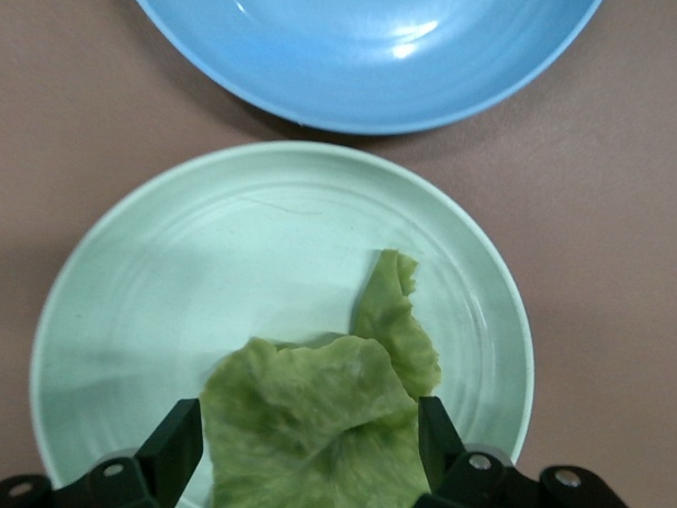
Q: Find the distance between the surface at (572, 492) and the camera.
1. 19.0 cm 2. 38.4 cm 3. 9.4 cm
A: 3.
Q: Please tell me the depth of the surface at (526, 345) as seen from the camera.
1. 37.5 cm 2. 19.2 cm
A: 2.
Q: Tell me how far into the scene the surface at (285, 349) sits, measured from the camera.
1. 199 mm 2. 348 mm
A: 1.
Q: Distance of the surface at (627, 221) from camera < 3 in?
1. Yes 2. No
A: 2.
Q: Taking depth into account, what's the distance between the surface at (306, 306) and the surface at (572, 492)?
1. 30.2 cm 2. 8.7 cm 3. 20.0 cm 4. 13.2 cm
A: 4.
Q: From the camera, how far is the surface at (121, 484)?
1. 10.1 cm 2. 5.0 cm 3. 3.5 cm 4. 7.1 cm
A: 1.
